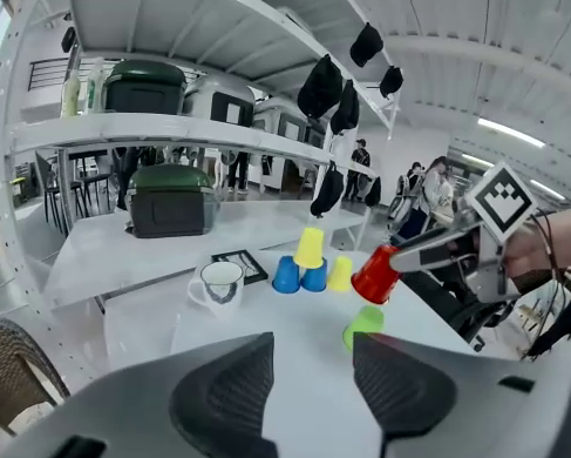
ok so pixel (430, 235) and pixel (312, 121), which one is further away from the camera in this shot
pixel (312, 121)
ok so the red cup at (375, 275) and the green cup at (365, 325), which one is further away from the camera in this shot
the green cup
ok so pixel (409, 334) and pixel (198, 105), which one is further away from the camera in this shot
pixel (198, 105)
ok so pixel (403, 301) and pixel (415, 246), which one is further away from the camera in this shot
pixel (403, 301)
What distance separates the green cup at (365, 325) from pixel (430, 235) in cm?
19 centimeters
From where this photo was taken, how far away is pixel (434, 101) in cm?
239 centimeters
